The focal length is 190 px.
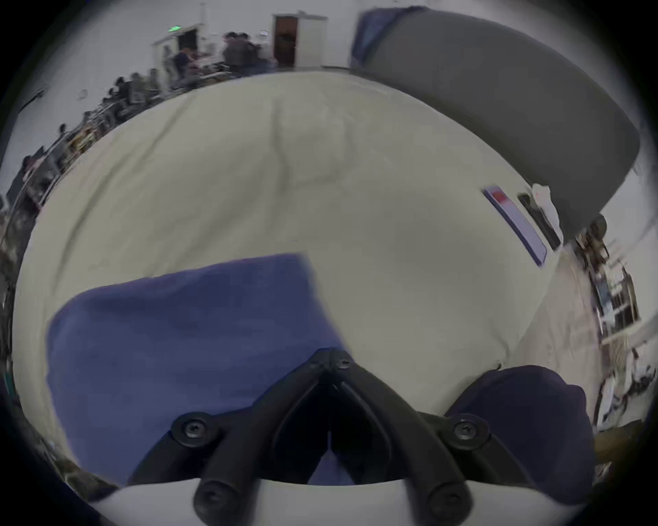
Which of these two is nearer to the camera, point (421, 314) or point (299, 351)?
point (299, 351)

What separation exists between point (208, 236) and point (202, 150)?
0.196 m

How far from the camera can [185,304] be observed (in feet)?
0.303

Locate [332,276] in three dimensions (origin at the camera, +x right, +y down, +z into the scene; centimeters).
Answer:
(0.2, 1.0, 15.6)

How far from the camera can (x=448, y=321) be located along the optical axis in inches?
5.81

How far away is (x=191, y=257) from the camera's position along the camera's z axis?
0.488 ft

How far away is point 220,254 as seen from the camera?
6.06 inches

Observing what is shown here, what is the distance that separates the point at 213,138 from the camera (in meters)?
0.258

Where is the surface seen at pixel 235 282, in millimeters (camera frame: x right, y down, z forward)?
(-54, 11, 103)

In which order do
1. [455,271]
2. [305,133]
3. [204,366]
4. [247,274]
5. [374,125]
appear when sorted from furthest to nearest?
[374,125], [305,133], [455,271], [247,274], [204,366]

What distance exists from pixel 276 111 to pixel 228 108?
0.498 ft

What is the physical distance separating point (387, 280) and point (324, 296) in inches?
2.16

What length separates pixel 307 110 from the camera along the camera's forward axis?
342 mm

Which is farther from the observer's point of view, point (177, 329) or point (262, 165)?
point (262, 165)

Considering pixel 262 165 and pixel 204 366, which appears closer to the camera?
pixel 204 366

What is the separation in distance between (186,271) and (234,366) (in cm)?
10.1

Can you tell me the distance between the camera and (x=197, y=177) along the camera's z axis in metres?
0.203

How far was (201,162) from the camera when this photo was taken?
0.718ft

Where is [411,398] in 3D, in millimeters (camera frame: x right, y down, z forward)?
(60, 99, 113)

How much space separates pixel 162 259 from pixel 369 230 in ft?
0.675

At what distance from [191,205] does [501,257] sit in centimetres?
39.3

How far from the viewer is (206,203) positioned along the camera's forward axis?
181mm

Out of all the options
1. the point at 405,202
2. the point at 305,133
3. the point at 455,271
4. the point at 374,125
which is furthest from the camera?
the point at 374,125
